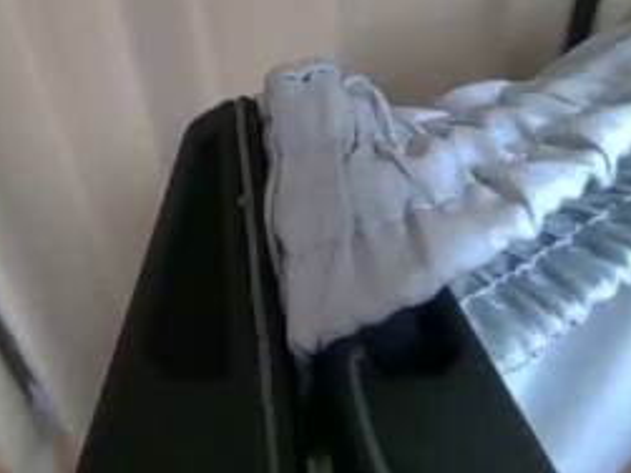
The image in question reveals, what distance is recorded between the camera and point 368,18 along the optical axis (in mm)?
907

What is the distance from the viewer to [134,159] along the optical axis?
835 millimetres

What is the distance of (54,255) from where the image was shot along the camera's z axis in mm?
901

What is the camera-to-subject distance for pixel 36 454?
1064 mm

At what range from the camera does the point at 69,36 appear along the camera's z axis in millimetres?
722

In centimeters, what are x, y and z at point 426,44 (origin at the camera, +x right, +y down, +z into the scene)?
(12.6, -22.5, 96.0)

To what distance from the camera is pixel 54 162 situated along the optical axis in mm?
830

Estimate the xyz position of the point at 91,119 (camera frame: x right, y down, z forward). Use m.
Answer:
(-0.226, -0.118, 0.800)

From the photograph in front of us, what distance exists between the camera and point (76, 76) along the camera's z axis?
2.487 ft

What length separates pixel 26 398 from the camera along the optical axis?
1004 mm

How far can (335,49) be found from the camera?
83.3cm

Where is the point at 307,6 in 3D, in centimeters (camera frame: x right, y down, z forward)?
(-0.8, -22.6, 79.1)
